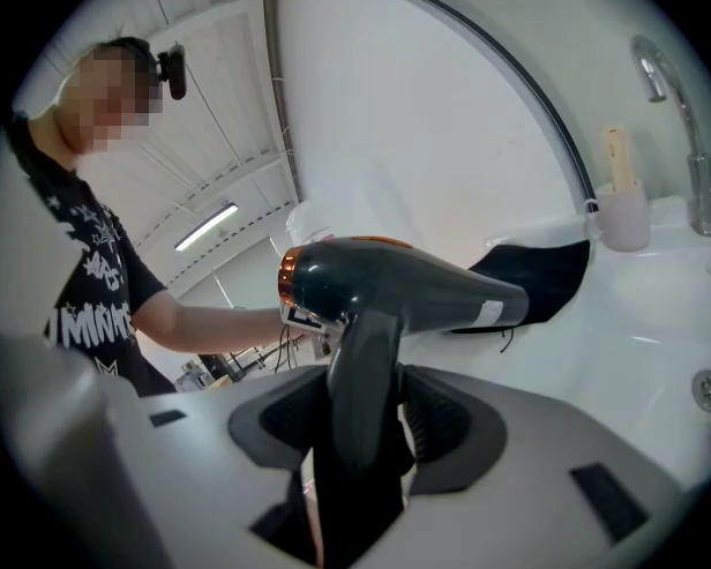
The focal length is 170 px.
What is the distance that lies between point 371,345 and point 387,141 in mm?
762

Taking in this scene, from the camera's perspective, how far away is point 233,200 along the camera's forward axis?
248.4cm

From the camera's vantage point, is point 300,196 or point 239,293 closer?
point 300,196

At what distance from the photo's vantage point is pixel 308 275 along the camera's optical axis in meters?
0.125

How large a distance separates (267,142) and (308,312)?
2.743 m

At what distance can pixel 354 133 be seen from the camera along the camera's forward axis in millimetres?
696

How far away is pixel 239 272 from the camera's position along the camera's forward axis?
3.888m

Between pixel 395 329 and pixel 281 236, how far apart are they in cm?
435.2

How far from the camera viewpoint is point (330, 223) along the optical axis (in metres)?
0.859

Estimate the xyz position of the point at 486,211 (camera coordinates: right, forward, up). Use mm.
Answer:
(359, 386, 199)

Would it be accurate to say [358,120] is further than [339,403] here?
Yes

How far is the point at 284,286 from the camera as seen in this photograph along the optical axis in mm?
133

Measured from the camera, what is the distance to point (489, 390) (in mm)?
61

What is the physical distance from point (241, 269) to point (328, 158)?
382.6 centimetres

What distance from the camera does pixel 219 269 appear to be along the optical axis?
148.26 inches

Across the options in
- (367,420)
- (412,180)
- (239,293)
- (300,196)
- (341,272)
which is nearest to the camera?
(367,420)

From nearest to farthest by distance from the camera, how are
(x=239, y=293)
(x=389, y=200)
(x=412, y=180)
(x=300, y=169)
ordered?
(x=412, y=180) → (x=389, y=200) → (x=300, y=169) → (x=239, y=293)

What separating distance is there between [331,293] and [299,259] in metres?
0.037

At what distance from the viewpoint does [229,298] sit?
3909 mm

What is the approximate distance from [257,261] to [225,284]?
1062 millimetres

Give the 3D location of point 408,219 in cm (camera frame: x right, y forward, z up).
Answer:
(23.9, 74.7, 29.6)

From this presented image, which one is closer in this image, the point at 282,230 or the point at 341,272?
the point at 341,272

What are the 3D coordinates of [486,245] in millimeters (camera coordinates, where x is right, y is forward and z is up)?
(392, 439, 116)
